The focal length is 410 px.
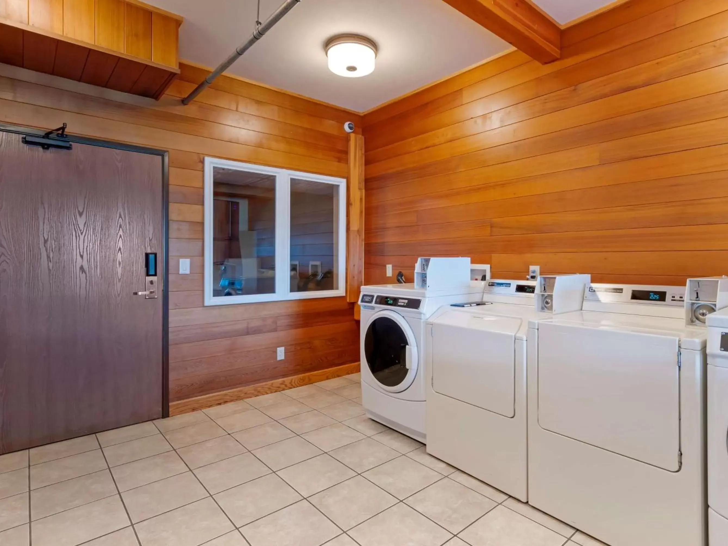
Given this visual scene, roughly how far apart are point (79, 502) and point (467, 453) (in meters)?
2.02

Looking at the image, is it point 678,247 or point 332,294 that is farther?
point 332,294

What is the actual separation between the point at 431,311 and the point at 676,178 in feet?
5.00

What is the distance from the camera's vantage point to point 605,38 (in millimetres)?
2412

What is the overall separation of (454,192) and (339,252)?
1.41 m

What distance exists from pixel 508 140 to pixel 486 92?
444 mm

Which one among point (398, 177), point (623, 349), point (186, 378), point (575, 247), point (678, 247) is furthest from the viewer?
point (398, 177)

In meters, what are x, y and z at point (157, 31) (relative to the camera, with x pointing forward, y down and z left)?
(2.50, -1.47, 1.25)

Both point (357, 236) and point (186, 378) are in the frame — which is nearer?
point (186, 378)

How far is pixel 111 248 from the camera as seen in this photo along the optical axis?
114 inches

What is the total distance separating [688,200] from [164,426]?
3627 millimetres

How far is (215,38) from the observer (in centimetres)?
284

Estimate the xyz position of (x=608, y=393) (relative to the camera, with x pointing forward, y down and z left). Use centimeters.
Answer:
(167, 50, -102)

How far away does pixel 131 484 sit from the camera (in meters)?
2.23

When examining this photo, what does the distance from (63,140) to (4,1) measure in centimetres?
83

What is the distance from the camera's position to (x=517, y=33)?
2.37 meters

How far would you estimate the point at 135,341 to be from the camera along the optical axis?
9.89 ft

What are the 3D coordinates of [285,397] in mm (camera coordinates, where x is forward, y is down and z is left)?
(3575, 1090, 680)

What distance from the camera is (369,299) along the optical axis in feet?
9.85

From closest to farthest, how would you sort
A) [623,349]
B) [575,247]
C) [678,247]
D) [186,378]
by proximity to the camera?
1. [623,349]
2. [678,247]
3. [575,247]
4. [186,378]

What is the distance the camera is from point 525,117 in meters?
2.82

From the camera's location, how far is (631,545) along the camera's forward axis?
161 centimetres

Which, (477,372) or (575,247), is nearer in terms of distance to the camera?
(477,372)
